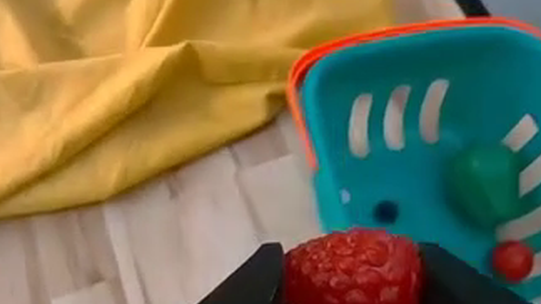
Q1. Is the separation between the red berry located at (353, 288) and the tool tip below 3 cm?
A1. yes

